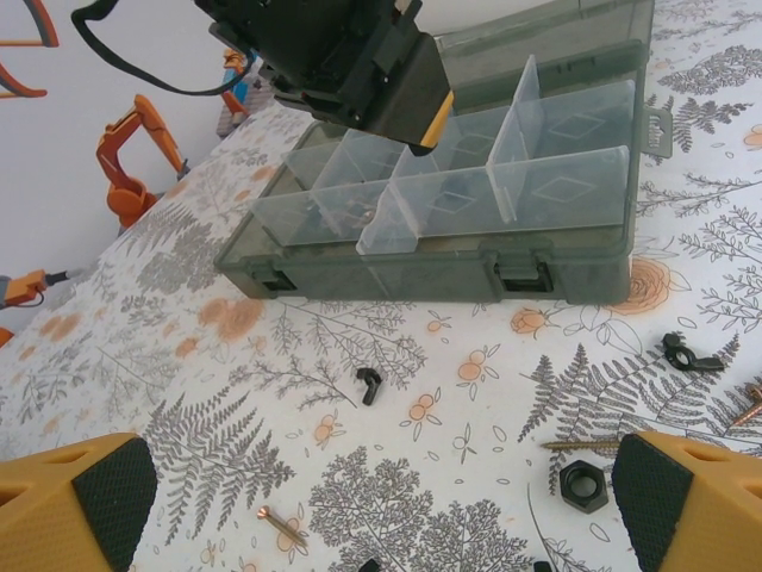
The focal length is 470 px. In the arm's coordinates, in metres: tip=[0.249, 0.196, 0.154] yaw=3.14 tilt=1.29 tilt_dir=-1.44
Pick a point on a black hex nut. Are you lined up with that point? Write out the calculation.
Black hex nut: pixel (584, 485)
Spot straight below the gripper: below the picture
Error right in the picture: about 0.030 m
Error up in the picture: about 0.040 m
Picture right, in the arm's axes = (cos(yaw), sin(yaw)) = (cos(3.14), sin(3.14)) = (-1.000, 0.002)
Picture up, in the arm's axes = (-sin(yaw), cos(yaw)) = (-0.002, -1.000)
Move = error right * picture right + error up * picture up = 0.030 * (-1.000, 0.002) + 0.040 * (-0.002, -1.000) = (-0.030, -0.040) m
Target = tip + move = (0.249, 0.196) + (-0.030, -0.040) = (0.219, 0.156) m
Length of the move = sqrt((-0.030)^2 + (-0.040)^2) = 0.050 m
Lined up (within 0.02 m)? 0.050 >= 0.02, so no
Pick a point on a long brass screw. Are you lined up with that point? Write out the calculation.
Long brass screw: pixel (580, 445)
Spot straight below the gripper: below the picture
Error right in the picture: about 0.033 m
Error up in the picture: about 0.059 m
Picture right, in the arm's axes = (cos(yaw), sin(yaw)) = (cos(3.14), sin(3.14)) = (-1.000, 0.002)
Picture up, in the arm's axes = (-sin(yaw), cos(yaw)) = (-0.002, -1.000)
Move = error right * picture right + error up * picture up = 0.033 * (-1.000, 0.002) + 0.059 * (-0.002, -1.000) = (-0.033, -0.059) m
Target = tip + move = (0.249, 0.196) + (-0.033, -0.059) = (0.216, 0.137) m
Length of the move = sqrt((-0.033)^2 + (-0.059)^2) = 0.068 m
Lined up (within 0.02 m)? 0.068 >= 0.02, so no
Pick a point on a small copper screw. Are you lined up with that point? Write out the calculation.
Small copper screw: pixel (283, 524)
Spot straight below the gripper: below the picture
Error right in the picture: about -0.125 m
Error up in the picture: about 0.048 m
Picture right, in the arm's axes = (cos(yaw), sin(yaw)) = (cos(3.14), sin(3.14)) = (-1.000, 0.002)
Picture up, in the arm's axes = (-sin(yaw), cos(yaw)) = (-0.002, -1.000)
Move = error right * picture right + error up * picture up = -0.125 * (-1.000, 0.002) + 0.048 * (-0.002, -1.000) = (0.125, -0.048) m
Target = tip + move = (0.249, 0.196) + (0.125, -0.048) = (0.374, 0.148) m
Length of the move = sqrt(0.125^2 + (-0.048)^2) = 0.134 m
Lined up (within 0.02 m)? 0.134 >= 0.02, so no
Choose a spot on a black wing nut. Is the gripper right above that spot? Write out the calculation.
Black wing nut: pixel (692, 354)
Spot straight below the gripper: below the picture
Error right in the picture: about 0.092 m
Error up in the picture: about 0.084 m
Picture right, in the arm's axes = (cos(yaw), sin(yaw)) = (cos(3.14), sin(3.14)) = (-1.000, 0.002)
Picture up, in the arm's axes = (-sin(yaw), cos(yaw)) = (-0.002, -1.000)
Move = error right * picture right + error up * picture up = 0.092 * (-1.000, 0.002) + 0.084 * (-0.002, -1.000) = (-0.092, -0.084) m
Target = tip + move = (0.249, 0.196) + (-0.092, -0.084) = (0.157, 0.112) m
Length of the move = sqrt((-0.092)^2 + (-0.084)^2) = 0.125 m
Lined up (within 0.02 m)? 0.125 >= 0.02, so no
